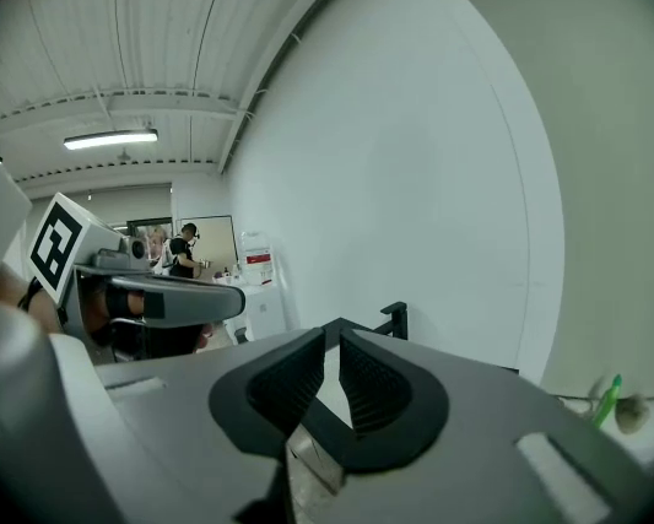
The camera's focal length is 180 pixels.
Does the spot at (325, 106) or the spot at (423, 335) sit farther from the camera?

The spot at (325, 106).

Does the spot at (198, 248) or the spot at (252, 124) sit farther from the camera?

The spot at (198, 248).

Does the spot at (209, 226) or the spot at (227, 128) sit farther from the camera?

The spot at (209, 226).

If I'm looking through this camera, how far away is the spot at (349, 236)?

0.85 meters.

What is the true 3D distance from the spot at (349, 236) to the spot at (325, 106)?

0.73 meters.

